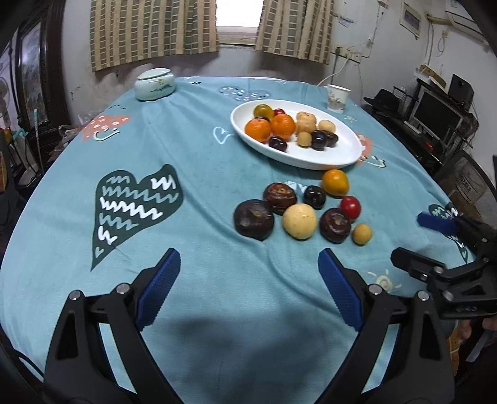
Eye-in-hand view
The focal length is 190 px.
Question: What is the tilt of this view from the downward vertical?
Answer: 41°.

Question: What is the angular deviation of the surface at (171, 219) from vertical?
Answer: 90°.

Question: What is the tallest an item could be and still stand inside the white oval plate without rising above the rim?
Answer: 3 centimeters.

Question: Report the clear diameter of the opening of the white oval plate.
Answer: 24 centimeters.

